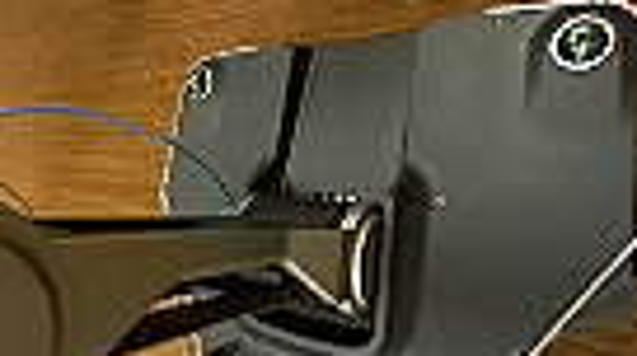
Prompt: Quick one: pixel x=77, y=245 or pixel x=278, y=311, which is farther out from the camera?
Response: pixel x=278, y=311

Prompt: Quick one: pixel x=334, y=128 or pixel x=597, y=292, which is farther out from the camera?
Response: pixel x=334, y=128

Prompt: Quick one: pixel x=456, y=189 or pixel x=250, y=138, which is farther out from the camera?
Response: pixel x=250, y=138

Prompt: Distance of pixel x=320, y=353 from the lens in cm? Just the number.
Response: 48.7

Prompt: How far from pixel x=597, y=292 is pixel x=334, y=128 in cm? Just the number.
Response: 36.3

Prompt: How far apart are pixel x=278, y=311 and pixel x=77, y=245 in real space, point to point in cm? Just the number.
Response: 40.0

